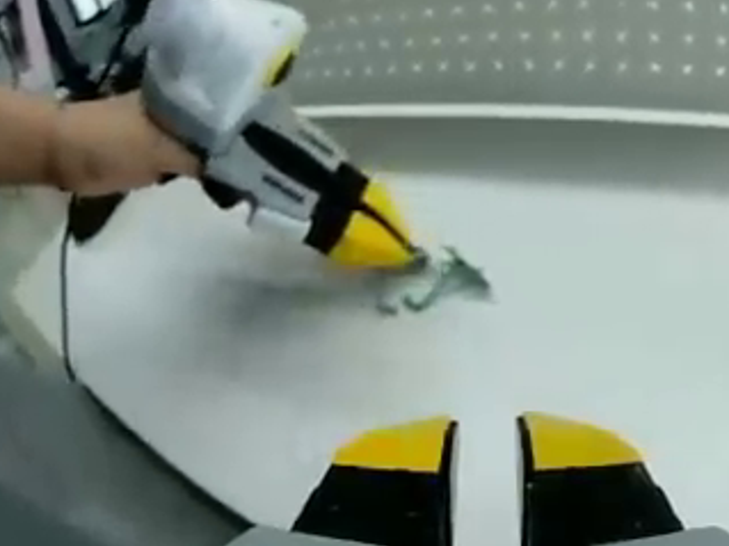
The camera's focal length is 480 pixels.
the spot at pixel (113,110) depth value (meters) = 0.240
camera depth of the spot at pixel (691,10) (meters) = 0.238
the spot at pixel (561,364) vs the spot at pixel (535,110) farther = spot at pixel (535,110)
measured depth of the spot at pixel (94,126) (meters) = 0.236
